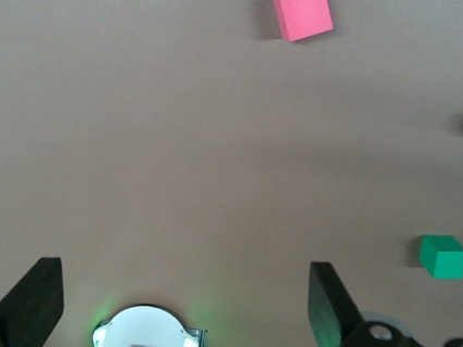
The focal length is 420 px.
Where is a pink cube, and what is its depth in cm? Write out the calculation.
Pixel: (304, 17)
Opposite edges: (278, 21), (327, 6)
Span in the image = sqrt((327 - 278)^2 + (21 - 6)^2) = 51 px
Actual span: about 6.6 cm
Distance from the camera = focal length * actual span / span in the image = 420 * 6.6 / 51 = 54.4 cm
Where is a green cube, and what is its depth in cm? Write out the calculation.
Pixel: (444, 256)
Opposite edges: (444, 235), (444, 278)
Span in the image = 278 - 235 = 43 px
Actual span: about 6.7 cm
Distance from the camera = focal length * actual span / span in the image = 420 * 6.7 / 43 = 65.4 cm
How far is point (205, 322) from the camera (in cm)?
75.1
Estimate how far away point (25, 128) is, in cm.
65.6
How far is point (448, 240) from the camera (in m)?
0.69
